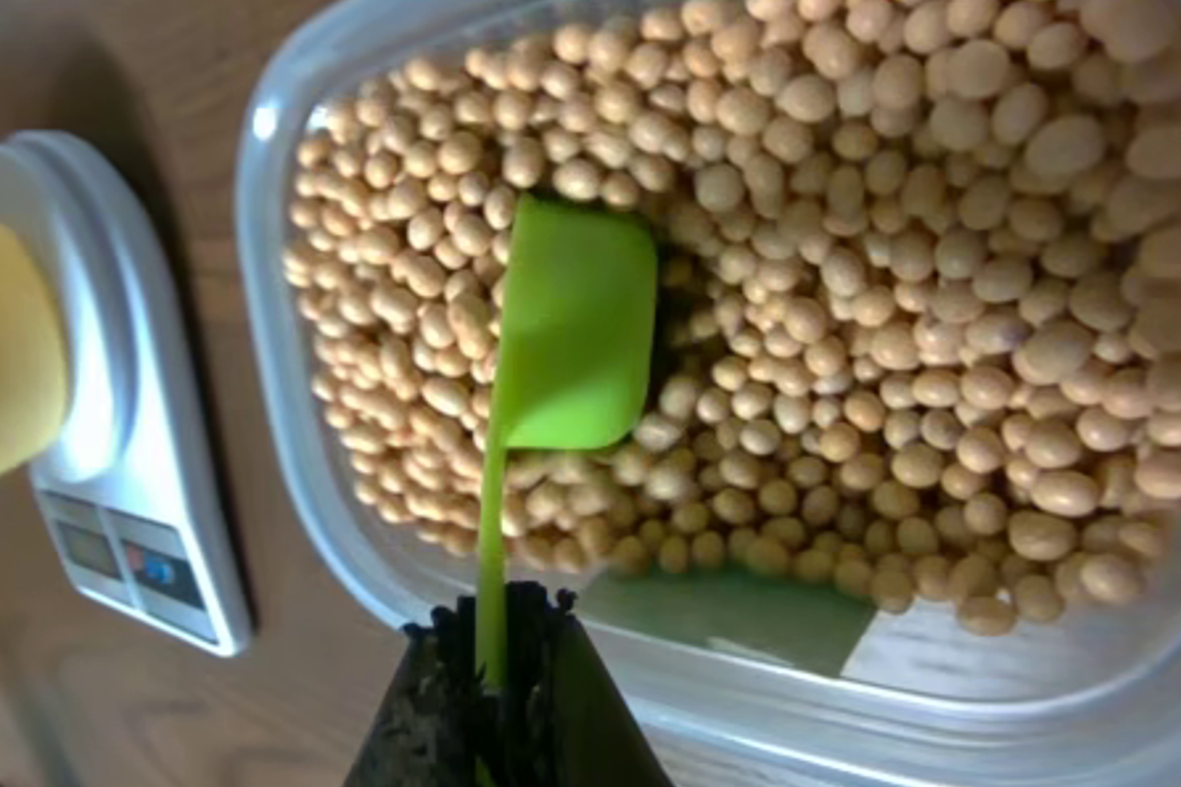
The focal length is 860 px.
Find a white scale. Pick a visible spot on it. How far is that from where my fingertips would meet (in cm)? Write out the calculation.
Where the fingertips would meet: pixel (470, 703), depth ≈ 9.5 cm
White scale: pixel (125, 481), depth ≈ 35.8 cm
Ahead = object depth − fingertip depth = 35.8 − 9.5 = 26.3 cm
Right of the fingertips ≈ -14.5 cm
Down from the fingertips ≈ 0.4 cm
Straight-line distance = √(ahead² + right² + down²) = √(26.3² + (-14.5)² + 0.4²) = 30.0 cm
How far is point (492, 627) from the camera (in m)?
0.088
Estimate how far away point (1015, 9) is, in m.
0.101
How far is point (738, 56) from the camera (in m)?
0.123
